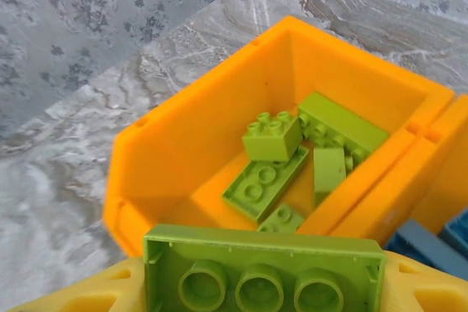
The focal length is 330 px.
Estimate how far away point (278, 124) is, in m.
0.220
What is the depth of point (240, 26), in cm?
36.2
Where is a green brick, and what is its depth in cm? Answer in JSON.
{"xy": [238, 290], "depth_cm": 8.2}
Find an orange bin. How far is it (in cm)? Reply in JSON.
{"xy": [179, 156], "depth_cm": 21.1}
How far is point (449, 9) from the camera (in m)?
0.335
